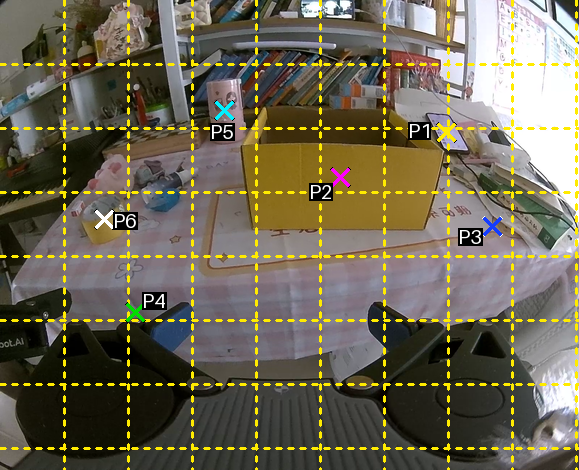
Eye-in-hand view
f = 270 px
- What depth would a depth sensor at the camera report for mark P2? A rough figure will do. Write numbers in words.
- Thirty centimetres.
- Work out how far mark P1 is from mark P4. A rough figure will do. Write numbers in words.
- Seventy-three centimetres.
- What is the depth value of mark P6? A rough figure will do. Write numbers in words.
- Thirty-four centimetres.
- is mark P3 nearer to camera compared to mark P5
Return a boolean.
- True
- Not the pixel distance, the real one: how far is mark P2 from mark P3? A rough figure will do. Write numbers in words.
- Twenty-eight centimetres.
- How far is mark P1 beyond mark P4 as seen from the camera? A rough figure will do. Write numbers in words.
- Twenty-two centimetres.
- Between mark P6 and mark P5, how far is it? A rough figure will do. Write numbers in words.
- Thirty-nine centimetres.
